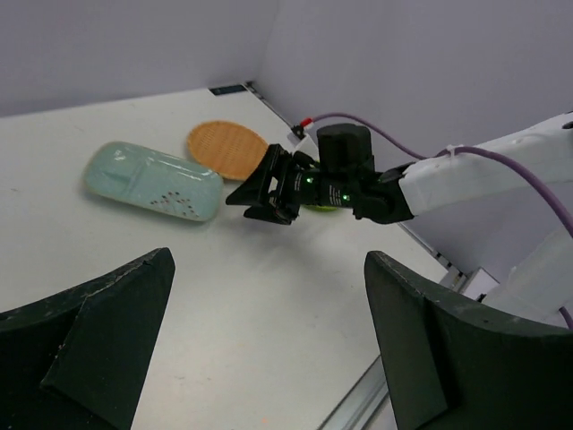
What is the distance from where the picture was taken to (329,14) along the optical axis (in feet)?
2.53

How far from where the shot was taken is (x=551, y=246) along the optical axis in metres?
0.38

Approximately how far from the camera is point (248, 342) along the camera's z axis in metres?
0.49

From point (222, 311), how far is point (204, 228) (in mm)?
150

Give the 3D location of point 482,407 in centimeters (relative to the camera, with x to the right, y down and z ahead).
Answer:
(3.8, 3.6, 6.6)

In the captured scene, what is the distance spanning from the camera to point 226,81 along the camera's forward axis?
90.9cm

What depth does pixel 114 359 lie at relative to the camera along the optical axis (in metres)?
0.10

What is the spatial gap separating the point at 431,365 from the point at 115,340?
85 mm

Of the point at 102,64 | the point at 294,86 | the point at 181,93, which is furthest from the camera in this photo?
the point at 294,86

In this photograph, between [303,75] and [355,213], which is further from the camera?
[303,75]

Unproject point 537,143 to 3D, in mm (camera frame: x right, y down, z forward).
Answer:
(249, -72, 336)

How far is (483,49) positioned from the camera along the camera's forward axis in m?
0.60

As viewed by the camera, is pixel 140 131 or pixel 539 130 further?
pixel 140 131

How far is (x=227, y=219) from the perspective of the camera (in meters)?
0.62

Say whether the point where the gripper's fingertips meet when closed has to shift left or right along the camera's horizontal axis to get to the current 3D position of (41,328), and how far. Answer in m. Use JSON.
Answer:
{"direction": "left", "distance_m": 0.043}

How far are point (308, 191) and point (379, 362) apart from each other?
0.933 feet

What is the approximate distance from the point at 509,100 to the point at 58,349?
0.73 metres

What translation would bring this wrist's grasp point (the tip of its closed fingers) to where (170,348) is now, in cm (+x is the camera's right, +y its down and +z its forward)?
(-13.5, 15.0, 30.0)

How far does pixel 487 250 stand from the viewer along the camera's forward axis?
0.73 metres

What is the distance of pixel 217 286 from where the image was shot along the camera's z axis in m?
0.53

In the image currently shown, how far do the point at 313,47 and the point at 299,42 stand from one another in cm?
4.5

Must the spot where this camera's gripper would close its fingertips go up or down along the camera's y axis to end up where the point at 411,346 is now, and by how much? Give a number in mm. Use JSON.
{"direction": "down", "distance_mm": 18}

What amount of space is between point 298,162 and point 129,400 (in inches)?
18.22

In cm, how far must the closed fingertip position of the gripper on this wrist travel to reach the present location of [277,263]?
44.8

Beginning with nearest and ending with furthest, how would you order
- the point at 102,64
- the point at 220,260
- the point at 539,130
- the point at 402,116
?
the point at 539,130
the point at 220,260
the point at 102,64
the point at 402,116

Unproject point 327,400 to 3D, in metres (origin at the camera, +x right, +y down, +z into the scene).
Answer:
(0.064, 0.247, 0.473)

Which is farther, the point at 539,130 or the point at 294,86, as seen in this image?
the point at 294,86
